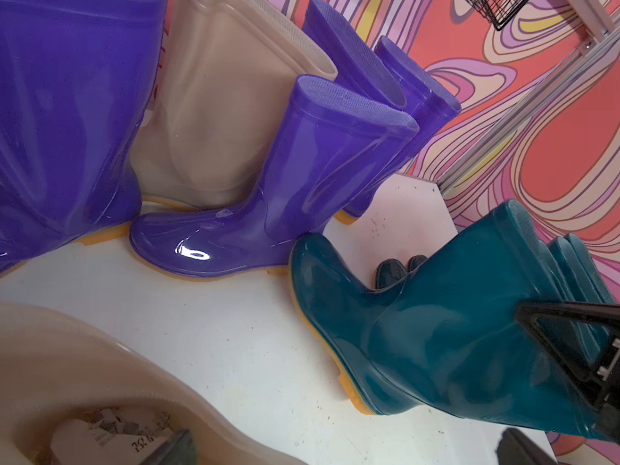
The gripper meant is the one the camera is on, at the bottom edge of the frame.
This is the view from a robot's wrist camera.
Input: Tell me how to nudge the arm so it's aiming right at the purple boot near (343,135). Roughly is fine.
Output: Left 0 inches and up 2 inches
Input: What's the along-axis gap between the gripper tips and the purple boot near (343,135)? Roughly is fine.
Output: 10 inches
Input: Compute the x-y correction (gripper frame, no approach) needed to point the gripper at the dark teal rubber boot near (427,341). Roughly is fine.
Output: Right 3 inches and down 5 inches
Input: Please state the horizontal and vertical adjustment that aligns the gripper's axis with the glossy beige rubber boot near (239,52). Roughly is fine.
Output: Left 4 inches and up 5 inches
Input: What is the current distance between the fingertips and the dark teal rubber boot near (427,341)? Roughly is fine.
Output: 10 inches
